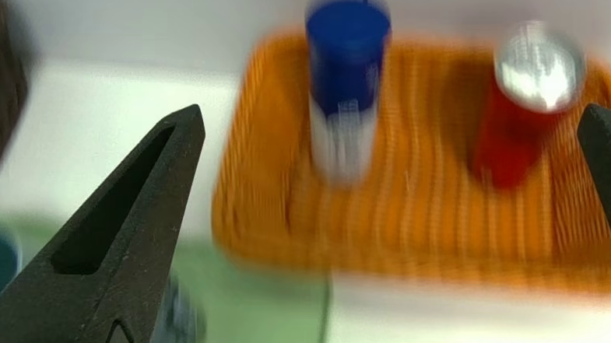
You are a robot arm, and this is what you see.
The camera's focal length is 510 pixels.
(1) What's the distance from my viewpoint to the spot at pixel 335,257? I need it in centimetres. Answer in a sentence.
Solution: In this image, the depth of the spot at pixel 335,257 is roughly 33.0 cm.
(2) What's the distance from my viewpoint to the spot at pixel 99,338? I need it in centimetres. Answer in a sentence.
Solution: In this image, the depth of the spot at pixel 99,338 is roughly 7.3 cm.
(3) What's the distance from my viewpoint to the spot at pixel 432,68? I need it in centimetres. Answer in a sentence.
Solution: In this image, the depth of the spot at pixel 432,68 is roughly 40.9 cm.
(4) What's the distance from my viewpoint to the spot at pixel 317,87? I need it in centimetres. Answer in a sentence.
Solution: In this image, the depth of the spot at pixel 317,87 is roughly 32.3 cm.
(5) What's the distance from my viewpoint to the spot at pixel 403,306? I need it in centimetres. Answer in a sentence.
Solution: In this image, the depth of the spot at pixel 403,306 is roughly 39.7 cm.
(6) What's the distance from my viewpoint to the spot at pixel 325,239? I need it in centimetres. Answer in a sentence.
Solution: In this image, the depth of the spot at pixel 325,239 is roughly 41.6 cm.
